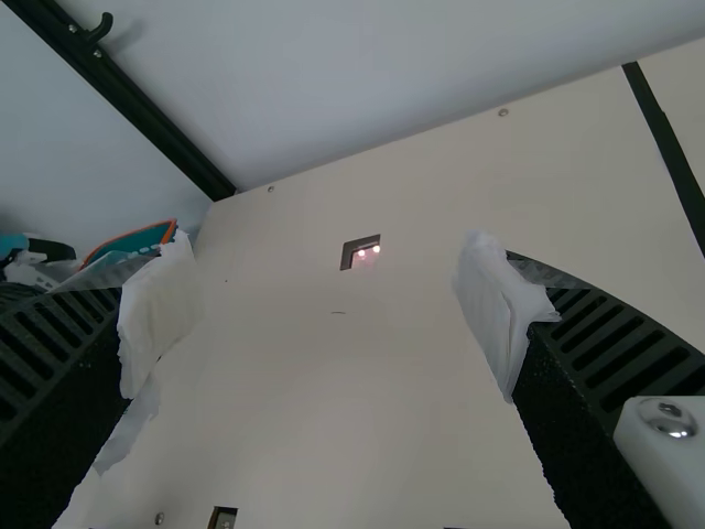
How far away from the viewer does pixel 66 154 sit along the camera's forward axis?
909mm

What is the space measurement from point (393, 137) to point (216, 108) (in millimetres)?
331

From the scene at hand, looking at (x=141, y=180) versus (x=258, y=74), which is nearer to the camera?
(x=258, y=74)

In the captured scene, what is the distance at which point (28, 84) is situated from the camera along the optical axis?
0.778m

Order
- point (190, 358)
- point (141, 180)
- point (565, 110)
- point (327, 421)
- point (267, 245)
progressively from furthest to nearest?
1. point (141, 180)
2. point (267, 245)
3. point (190, 358)
4. point (565, 110)
5. point (327, 421)

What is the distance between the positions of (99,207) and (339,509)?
0.932 m

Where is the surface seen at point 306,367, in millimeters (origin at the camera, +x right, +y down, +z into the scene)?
(-60, 135, 563)

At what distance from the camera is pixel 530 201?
533 mm

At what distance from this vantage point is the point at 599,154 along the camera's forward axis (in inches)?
20.47

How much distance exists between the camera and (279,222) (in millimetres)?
767

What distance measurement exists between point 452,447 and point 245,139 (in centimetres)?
67.2

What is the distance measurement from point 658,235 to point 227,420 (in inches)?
21.87

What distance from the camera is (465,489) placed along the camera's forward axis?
398 mm

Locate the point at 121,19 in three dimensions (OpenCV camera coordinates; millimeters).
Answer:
(-368, -388, 679)

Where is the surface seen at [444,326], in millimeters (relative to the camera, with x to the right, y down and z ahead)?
(105, 73, 498)

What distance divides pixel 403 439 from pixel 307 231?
0.374 meters

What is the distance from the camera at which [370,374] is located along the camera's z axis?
512 millimetres

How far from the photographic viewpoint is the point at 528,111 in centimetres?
61.5

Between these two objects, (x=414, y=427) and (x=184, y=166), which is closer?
(x=414, y=427)

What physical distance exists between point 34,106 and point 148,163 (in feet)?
0.712

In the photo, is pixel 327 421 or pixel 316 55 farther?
pixel 316 55

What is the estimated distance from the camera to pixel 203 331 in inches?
27.75

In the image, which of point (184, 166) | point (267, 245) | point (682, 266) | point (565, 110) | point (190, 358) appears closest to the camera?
point (682, 266)
